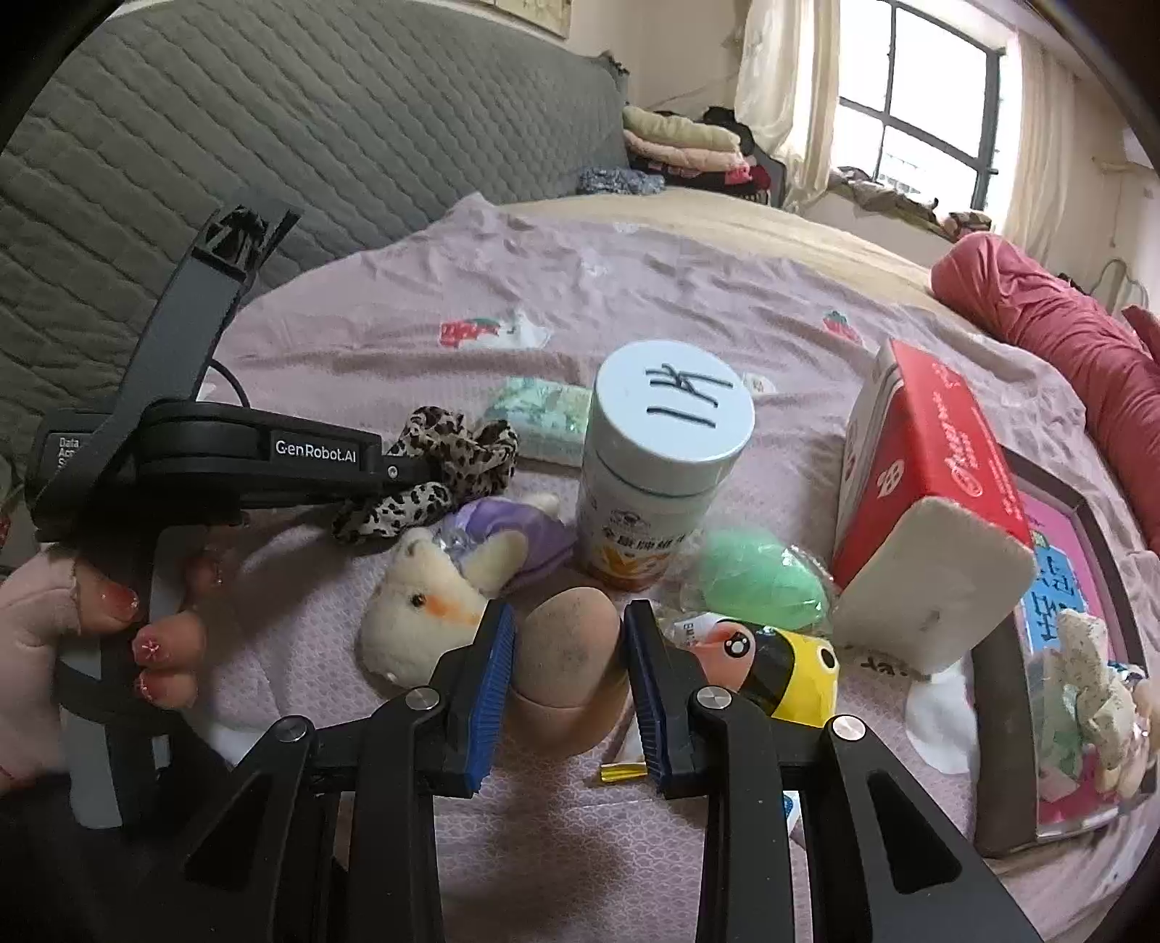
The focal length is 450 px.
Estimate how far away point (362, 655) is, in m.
0.153
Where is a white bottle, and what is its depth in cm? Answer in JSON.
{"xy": [660, 465], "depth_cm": 11.5}
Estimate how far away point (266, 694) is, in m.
0.140
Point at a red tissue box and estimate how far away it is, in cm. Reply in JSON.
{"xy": [936, 479], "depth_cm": 12.0}
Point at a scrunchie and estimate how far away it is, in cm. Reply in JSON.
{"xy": [457, 450], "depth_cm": 19.6}
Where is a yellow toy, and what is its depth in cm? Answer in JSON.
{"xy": [776, 668], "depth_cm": 12.7}
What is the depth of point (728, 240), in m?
0.699
